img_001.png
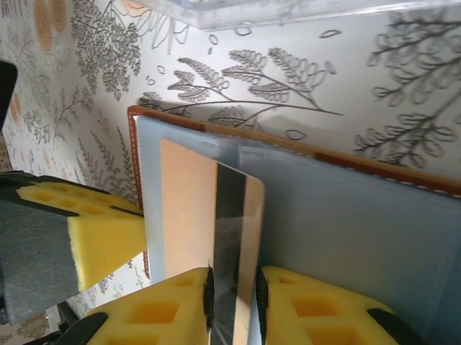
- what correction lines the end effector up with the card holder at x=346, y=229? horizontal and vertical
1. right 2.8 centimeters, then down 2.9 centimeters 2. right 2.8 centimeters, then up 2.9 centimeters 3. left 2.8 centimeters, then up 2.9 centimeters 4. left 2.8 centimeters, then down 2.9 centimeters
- 2.
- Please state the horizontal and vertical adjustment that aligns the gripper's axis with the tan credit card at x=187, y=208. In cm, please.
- left 1.9 centimeters, then up 1.2 centimeters
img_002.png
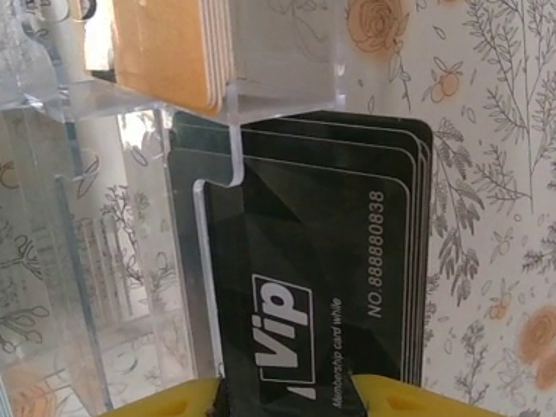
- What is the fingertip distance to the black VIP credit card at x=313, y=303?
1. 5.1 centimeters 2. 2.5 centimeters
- 2.
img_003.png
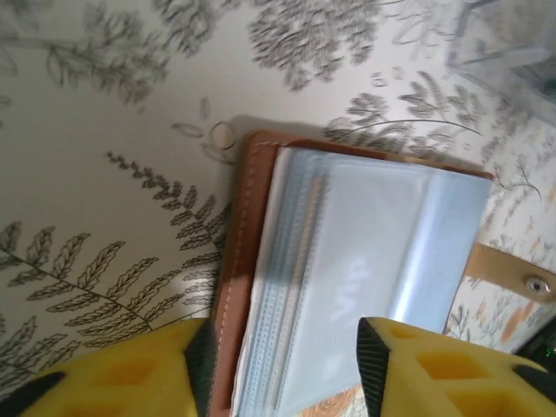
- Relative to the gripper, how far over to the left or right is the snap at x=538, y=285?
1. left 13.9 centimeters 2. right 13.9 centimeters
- 2.
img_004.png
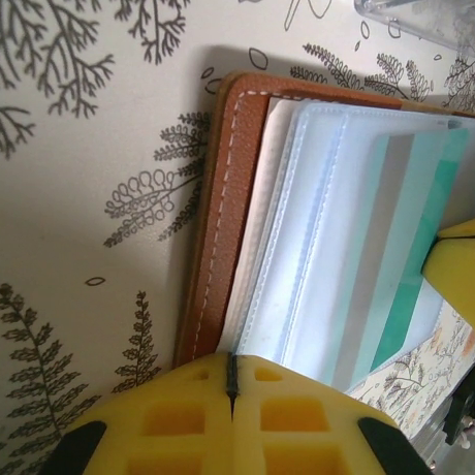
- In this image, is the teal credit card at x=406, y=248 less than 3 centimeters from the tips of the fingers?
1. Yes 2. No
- 2.
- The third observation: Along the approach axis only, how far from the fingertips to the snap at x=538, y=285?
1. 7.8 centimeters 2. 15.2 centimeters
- 1.
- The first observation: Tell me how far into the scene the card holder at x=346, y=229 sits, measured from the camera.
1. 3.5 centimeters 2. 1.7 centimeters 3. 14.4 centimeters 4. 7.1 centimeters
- 4.
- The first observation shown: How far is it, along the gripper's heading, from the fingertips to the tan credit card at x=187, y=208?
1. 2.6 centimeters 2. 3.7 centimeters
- 1.
